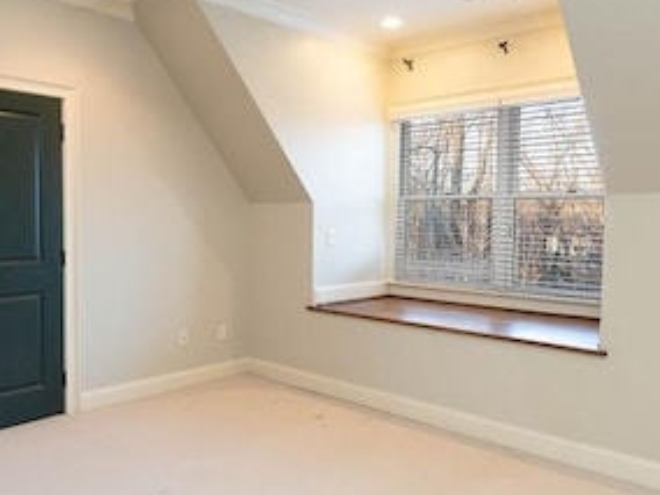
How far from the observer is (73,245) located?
398cm

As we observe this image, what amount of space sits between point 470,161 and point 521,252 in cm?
80

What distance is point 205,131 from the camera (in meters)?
4.72

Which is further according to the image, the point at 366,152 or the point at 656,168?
the point at 366,152

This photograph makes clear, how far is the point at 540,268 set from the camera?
4.48m

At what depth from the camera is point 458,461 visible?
3332 millimetres

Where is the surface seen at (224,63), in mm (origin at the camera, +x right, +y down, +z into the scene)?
(-689, -1185, 4118)

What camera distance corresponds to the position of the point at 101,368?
417cm

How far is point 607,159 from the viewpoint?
3.08 metres

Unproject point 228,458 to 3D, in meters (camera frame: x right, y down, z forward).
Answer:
(-0.54, 1.11, 3.32)

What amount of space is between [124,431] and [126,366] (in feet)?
2.25

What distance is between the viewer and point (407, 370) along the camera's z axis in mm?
4053

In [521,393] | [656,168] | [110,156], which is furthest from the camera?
[110,156]

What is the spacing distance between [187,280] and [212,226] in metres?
0.46

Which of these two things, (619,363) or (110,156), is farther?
(110,156)

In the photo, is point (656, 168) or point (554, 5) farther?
point (554, 5)

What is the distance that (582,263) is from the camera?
428cm

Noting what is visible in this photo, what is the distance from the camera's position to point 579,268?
4.29m

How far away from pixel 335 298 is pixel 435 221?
1.02 m

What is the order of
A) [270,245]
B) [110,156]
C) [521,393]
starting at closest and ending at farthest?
1. [521,393]
2. [110,156]
3. [270,245]

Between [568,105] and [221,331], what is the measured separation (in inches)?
118

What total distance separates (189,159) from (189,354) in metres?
1.44

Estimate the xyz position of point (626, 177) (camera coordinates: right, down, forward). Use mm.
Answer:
(1421, -333, 3101)
